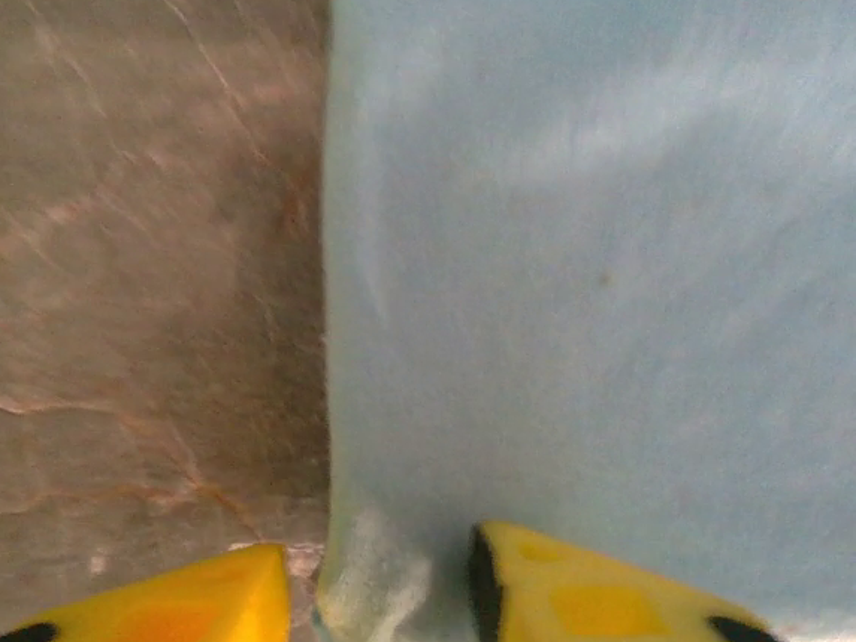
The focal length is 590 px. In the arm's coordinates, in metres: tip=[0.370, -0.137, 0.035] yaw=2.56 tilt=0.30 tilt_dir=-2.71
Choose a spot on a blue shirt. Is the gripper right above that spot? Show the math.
Blue shirt: pixel (381, 606)
Going straight down, the gripper lands at: (365, 509)
Offset right in the image ≈ 0.003 m
Offset up in the image ≈ -0.019 m
Image right, in the arm's axes = (cos(yaw), sin(yaw)) = (cos(2.56), sin(2.56)) = (-0.836, 0.549)
Image up, in the arm's axes = (-sin(yaw), cos(yaw)) = (-0.549, -0.836)
Move = offset right · image right + offset up · image up = 0.003 · (-0.836, 0.549) + (-0.019) · (-0.549, -0.836) = (0.008, 0.018) m
Target = tip + move = (0.370, -0.137) + (0.008, 0.018) = (0.378, -0.119) m
Length of the move = √(0.008² + 0.018²) = 0.01970 m
Lined up (within 0.02 m)? 0.01970 < 0.02, so yes
